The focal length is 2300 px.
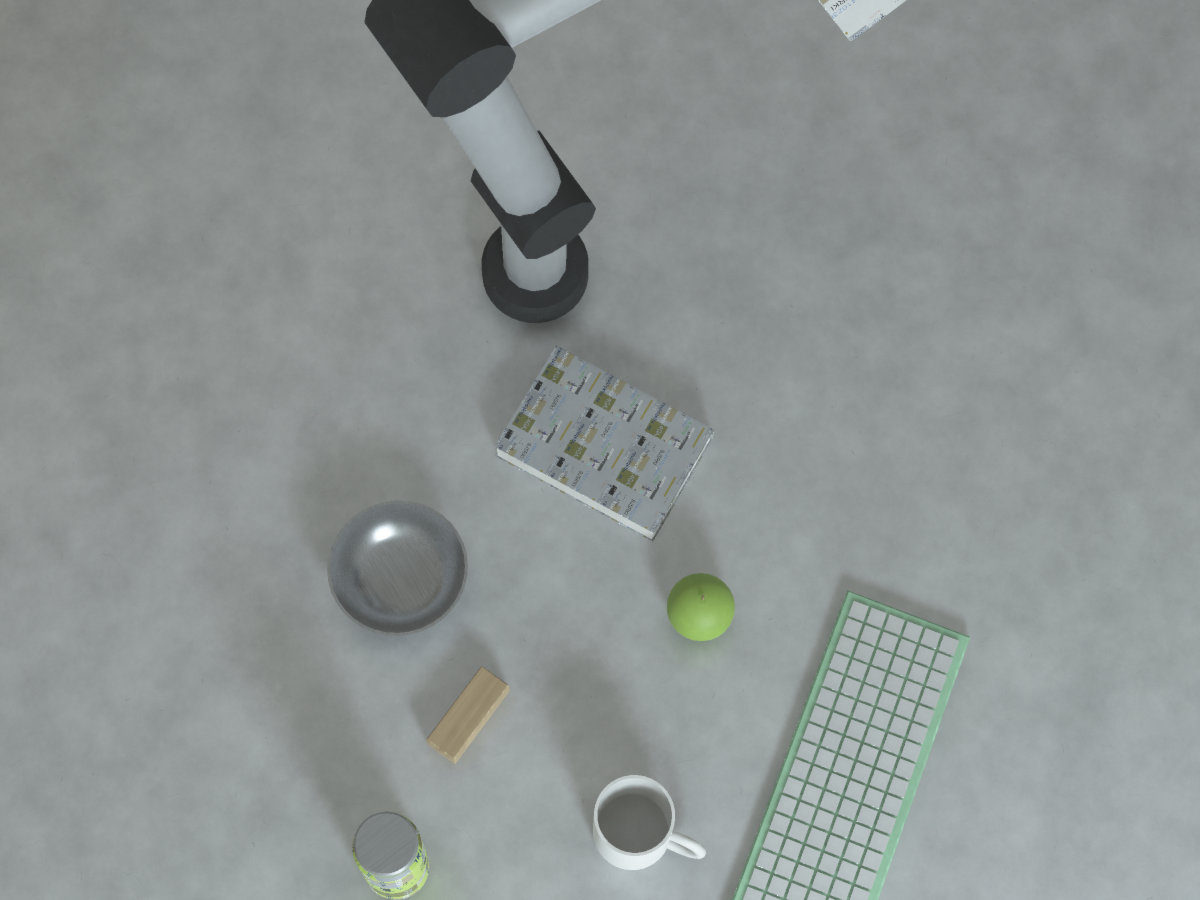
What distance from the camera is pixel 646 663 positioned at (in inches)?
90.13

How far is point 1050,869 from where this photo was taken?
2230mm

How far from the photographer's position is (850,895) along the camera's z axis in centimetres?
220.6

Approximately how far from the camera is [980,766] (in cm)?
226.1

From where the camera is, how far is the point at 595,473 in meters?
2.319

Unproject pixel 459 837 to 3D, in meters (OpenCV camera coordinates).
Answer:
(-0.136, 0.375, 2.232)

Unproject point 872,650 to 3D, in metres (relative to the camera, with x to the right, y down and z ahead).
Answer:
(0.270, 0.198, 2.280)

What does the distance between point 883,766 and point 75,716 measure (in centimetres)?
79.3

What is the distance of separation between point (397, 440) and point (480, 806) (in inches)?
15.22

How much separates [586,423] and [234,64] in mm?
568

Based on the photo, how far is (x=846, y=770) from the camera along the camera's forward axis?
224.1cm

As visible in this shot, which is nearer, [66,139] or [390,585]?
[390,585]

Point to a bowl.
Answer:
(397, 568)

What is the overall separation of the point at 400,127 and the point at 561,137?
0.568 feet

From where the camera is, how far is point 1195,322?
241.5cm

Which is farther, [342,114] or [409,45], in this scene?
[342,114]

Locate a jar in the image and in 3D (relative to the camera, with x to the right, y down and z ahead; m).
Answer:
[391,855], at (-0.188, 0.366, 2.078)

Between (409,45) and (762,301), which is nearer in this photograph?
(409,45)

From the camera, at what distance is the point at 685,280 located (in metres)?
2.421
